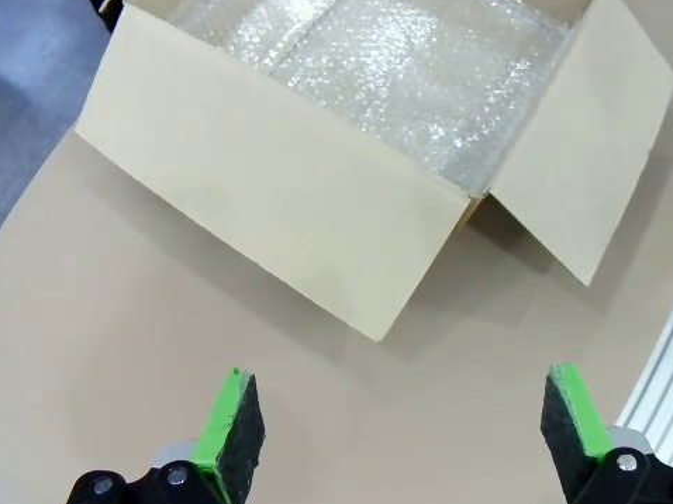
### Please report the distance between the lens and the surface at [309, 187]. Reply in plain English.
Looks like 35.9 centimeters.

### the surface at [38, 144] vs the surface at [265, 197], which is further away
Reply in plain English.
The surface at [38, 144] sits farther back.

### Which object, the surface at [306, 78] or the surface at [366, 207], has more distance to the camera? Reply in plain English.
The farther one is the surface at [306, 78].

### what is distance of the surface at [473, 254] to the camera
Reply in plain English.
The depth is 42.3 centimeters.

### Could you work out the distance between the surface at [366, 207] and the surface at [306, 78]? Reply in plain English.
Roughly 17.6 centimeters.

